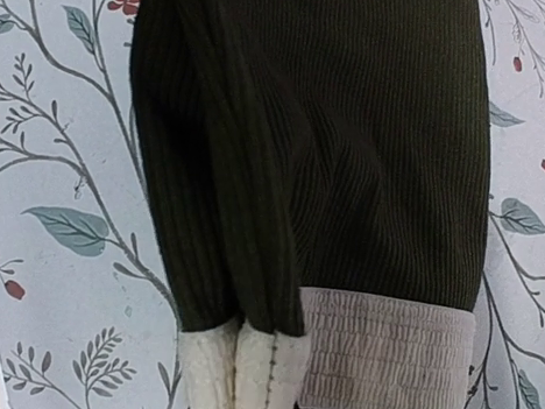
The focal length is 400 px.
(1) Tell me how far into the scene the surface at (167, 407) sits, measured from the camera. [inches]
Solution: Approx. 4.7 inches.
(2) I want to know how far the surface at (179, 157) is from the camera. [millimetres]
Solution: Approx. 63 millimetres.
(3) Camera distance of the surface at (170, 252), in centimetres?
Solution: Approx. 6.1 centimetres.
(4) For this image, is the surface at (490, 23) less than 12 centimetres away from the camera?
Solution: No.
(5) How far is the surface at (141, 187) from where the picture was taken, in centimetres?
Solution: Approx. 12.9 centimetres.
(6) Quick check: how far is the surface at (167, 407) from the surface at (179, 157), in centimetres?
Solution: Approx. 9.8 centimetres.
